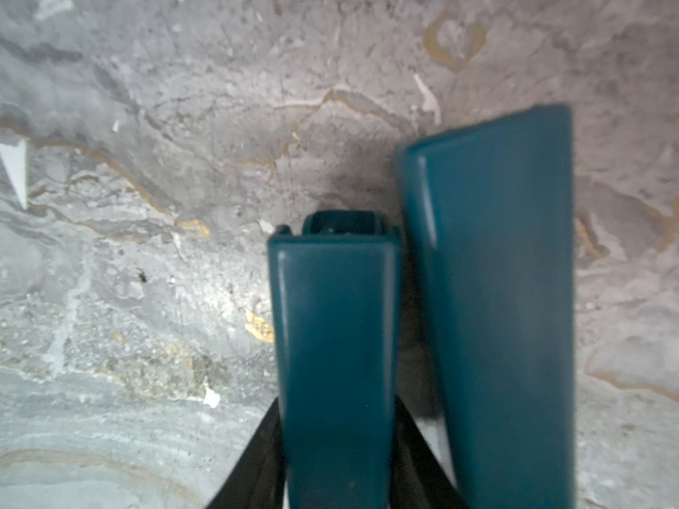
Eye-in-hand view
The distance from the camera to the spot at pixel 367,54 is 73 millimeters.
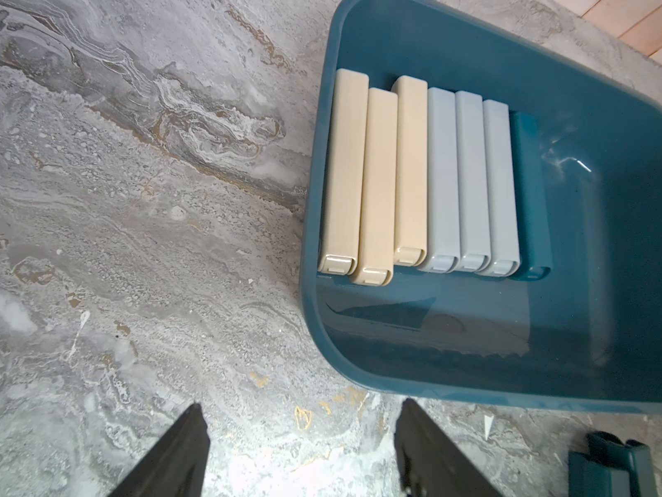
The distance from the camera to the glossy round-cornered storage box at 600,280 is 308 millimeters.
